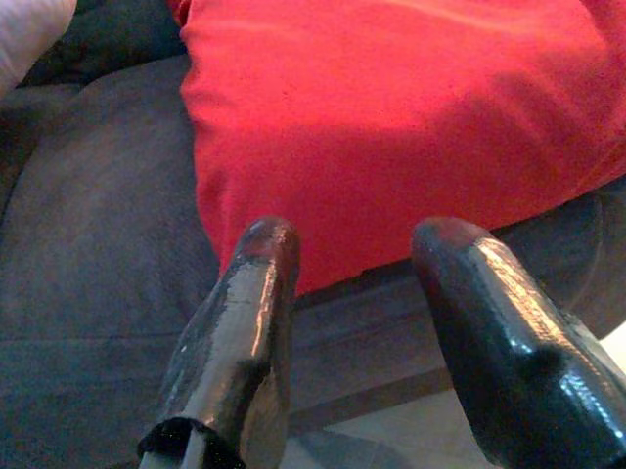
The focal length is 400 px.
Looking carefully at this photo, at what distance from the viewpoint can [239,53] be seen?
275mm

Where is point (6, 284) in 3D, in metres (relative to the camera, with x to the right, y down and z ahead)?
(-0.223, 0.042, 0.287)

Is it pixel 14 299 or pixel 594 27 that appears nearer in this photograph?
pixel 594 27

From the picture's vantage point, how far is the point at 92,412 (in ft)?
0.987

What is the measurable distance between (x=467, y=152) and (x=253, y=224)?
0.515ft

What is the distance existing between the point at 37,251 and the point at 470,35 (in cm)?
33.3

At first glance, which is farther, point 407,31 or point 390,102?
point 407,31

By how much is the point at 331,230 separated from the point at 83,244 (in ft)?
0.642

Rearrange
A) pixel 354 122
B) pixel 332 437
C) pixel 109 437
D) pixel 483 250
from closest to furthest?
1. pixel 483 250
2. pixel 354 122
3. pixel 109 437
4. pixel 332 437

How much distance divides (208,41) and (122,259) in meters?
0.183

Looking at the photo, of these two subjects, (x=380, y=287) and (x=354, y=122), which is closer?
(x=354, y=122)

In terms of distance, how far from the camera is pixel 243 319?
0.061m

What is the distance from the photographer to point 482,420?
0.068 m

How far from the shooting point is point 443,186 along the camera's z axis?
215 millimetres

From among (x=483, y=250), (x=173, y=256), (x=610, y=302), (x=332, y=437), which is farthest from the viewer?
(x=332, y=437)

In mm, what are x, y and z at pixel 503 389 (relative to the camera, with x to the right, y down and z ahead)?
(30, 25, 61)

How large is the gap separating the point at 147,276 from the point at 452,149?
0.217 m

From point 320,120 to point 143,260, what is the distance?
0.164 meters

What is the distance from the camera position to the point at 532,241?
0.304 meters

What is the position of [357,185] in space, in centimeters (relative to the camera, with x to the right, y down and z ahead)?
(2.5, -2.3, 20.9)

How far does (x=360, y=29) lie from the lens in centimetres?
25.1

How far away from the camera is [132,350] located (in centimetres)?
27.8

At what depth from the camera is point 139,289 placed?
10.86 inches
